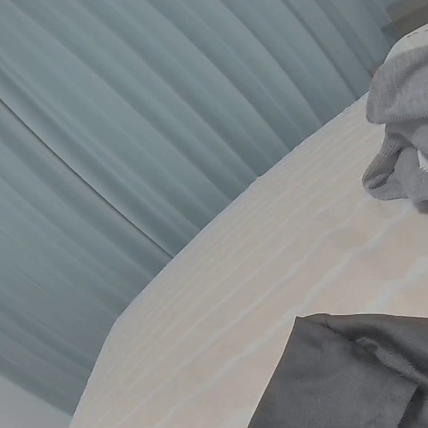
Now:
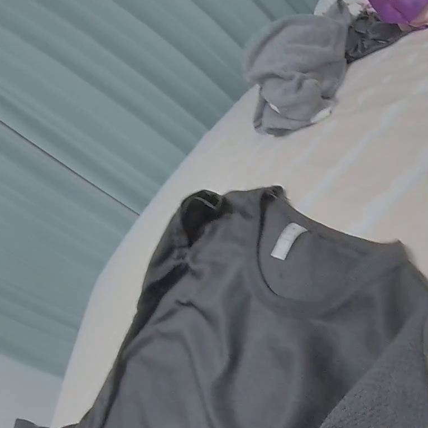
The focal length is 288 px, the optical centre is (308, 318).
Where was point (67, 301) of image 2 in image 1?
[81, 336]
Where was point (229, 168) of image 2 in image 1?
[330, 244]
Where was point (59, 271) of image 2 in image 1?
[77, 304]
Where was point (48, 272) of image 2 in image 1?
[64, 303]
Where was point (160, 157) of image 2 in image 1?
[199, 197]
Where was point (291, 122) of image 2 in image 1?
out of view
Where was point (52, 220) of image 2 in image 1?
[75, 249]
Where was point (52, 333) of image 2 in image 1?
[61, 367]
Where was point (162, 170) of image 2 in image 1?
[200, 213]
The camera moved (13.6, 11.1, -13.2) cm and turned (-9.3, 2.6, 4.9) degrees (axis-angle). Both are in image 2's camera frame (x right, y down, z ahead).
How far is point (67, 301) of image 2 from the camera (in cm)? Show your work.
In image 1: (81, 336)
Lens distortion: too large to triangulate
Depth by eye ≈ 157.3 cm
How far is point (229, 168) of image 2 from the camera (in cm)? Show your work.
In image 1: (330, 244)
Lens distortion: too large to triangulate
Depth by eye ≈ 45.0 cm
